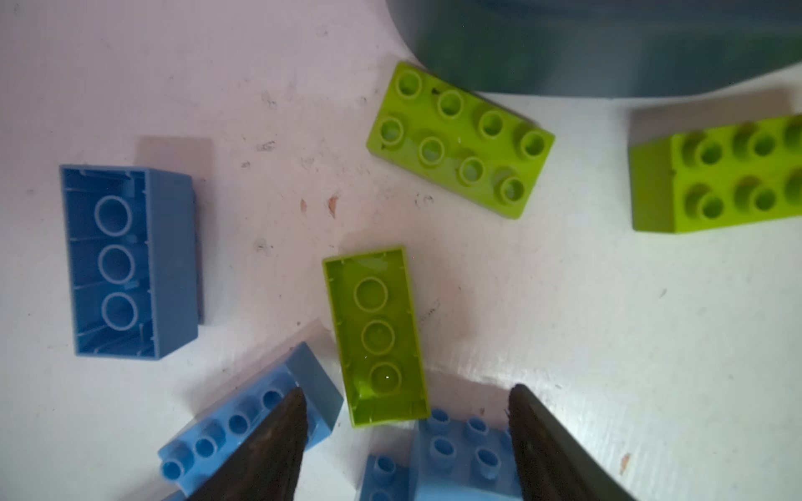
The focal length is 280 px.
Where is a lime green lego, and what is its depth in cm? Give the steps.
Location: (441, 132)
Opposite edges: (382, 104), (537, 178)
Span in pixels = sqrt((537 - 382)**2 + (178 - 104)**2) = 172 px
True span ~ 6.2 cm
Depth = focal length * true span / span in pixels = 280 * 6.2 / 172 = 10.1 cm
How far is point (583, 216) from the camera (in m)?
0.113
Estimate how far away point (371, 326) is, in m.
0.110
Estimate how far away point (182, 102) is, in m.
0.115
